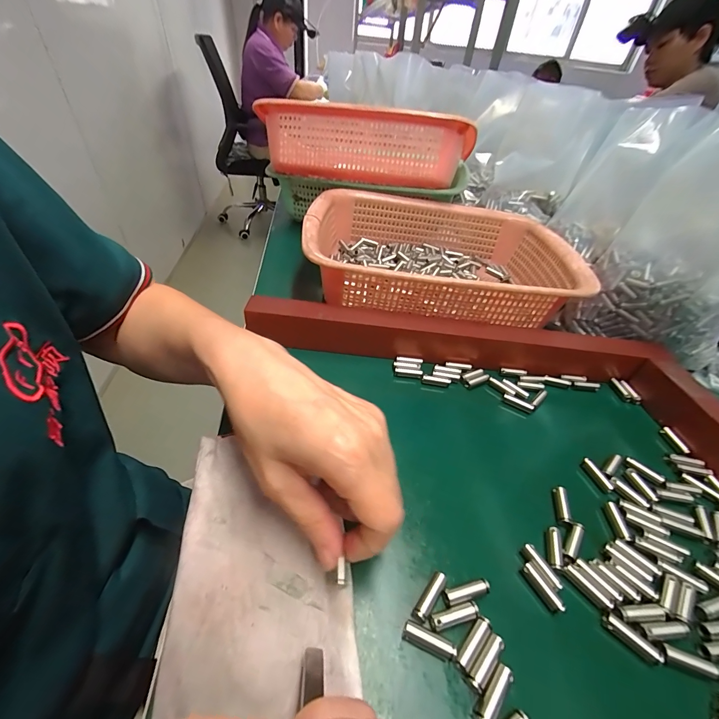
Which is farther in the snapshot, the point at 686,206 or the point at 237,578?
the point at 686,206

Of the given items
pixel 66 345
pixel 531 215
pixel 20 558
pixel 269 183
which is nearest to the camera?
pixel 20 558

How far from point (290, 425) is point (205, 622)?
3.95 inches

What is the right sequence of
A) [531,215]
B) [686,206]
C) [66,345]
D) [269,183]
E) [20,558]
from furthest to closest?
[269,183], [531,215], [686,206], [66,345], [20,558]

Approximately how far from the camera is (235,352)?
180mm

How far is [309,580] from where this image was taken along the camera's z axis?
0.584 feet

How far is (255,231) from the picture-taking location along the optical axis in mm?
2533

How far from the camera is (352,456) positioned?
14.3cm

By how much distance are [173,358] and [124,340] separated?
5.9cm

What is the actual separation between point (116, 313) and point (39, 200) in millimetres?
84

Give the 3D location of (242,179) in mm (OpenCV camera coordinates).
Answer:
(-844, -1300, 2416)

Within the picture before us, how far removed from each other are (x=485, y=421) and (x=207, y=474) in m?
0.391

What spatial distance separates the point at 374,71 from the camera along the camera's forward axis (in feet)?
2.092

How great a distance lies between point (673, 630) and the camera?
0.174m

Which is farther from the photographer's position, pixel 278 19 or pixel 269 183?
pixel 269 183

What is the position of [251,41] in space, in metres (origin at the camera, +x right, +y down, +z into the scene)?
(-0.553, -1.629, 1.712)

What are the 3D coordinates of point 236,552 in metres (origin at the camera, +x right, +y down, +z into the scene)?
(-0.066, 0.104, 0.180)

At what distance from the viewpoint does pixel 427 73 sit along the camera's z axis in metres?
0.571

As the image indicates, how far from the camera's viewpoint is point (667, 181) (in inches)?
12.28

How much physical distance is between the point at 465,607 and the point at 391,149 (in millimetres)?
474

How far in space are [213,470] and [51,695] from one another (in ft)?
0.477

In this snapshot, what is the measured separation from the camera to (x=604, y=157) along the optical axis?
0.386 meters

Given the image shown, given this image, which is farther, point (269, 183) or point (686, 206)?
point (269, 183)
